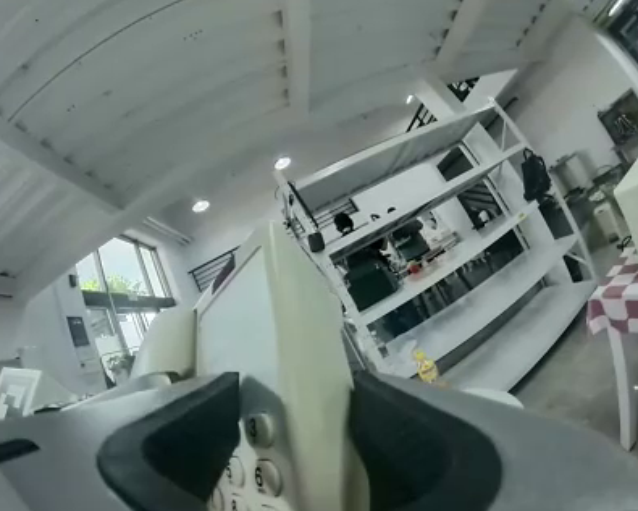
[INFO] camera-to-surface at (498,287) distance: 1.68m
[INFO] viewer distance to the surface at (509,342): 1.64m
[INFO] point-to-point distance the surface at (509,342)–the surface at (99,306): 5.83m
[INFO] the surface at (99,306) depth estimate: 3.39m
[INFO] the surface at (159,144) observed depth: 1.69m
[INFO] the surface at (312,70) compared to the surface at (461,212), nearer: The surface at (312,70)
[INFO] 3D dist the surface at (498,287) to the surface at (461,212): 2.95m
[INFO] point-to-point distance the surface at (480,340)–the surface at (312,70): 2.79m
